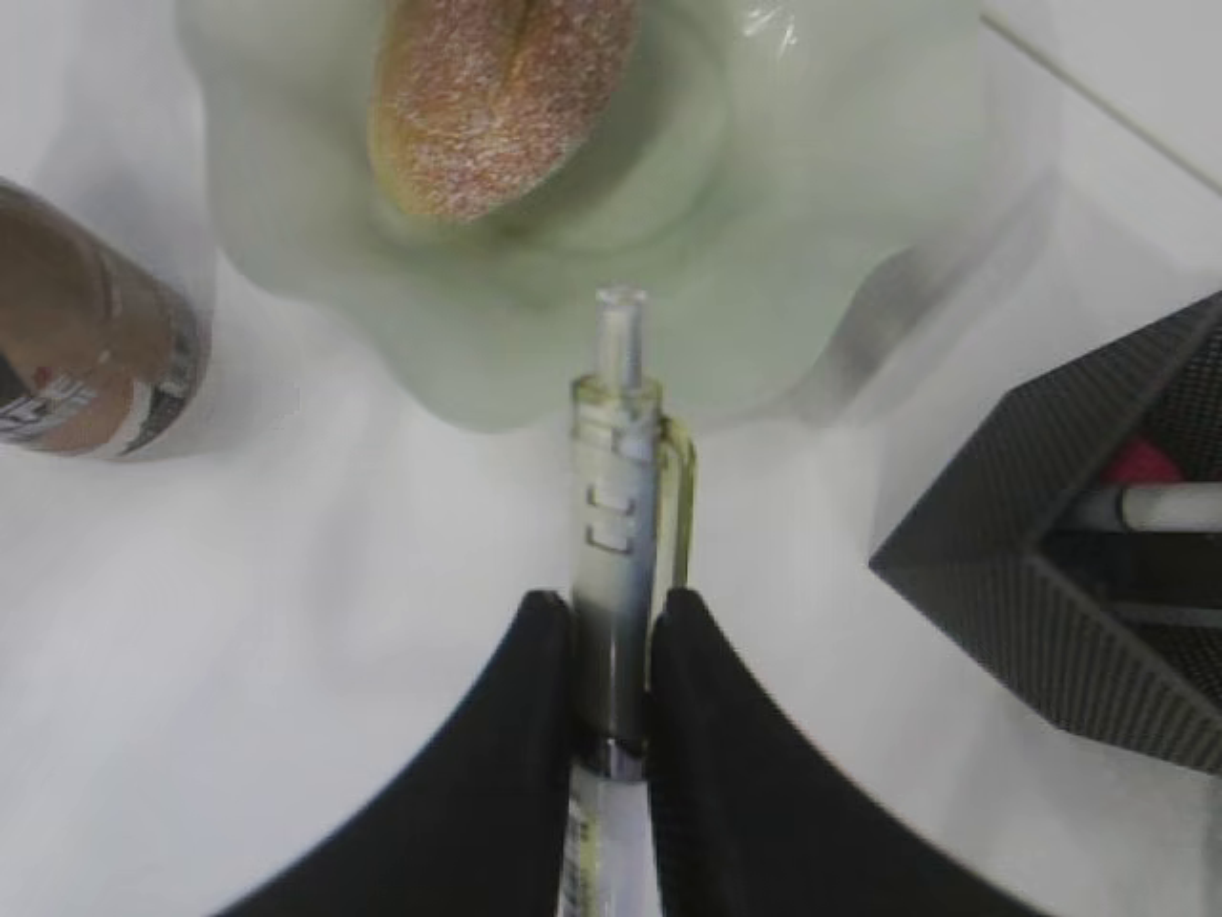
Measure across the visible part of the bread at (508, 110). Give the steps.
Physical size ≈ 6.2 cm
Opposite edges: (371, 110), (600, 110)
Size in pixels = 600 - 371 = 229 px
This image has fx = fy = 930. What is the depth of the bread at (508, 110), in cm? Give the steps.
Depth = focal length × physical size / size in pixels = 930 × 6.2 / 229 = 25.2 cm
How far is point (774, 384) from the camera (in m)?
0.235
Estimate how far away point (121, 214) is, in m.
0.296
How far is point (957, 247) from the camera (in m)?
0.295
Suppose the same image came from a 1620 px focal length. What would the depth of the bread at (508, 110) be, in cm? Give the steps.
Depth = focal length × physical size / size in pixels = 1620 × 6.2 / 229 = 43.9 cm
